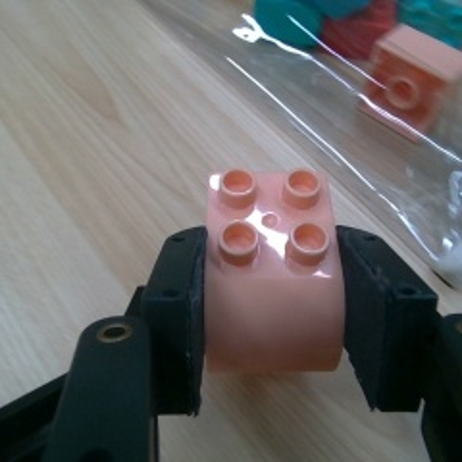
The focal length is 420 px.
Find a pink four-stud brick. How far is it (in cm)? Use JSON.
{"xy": [272, 264], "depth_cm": 9.1}
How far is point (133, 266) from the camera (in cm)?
14.1
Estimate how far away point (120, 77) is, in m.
0.189
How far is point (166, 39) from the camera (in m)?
0.204
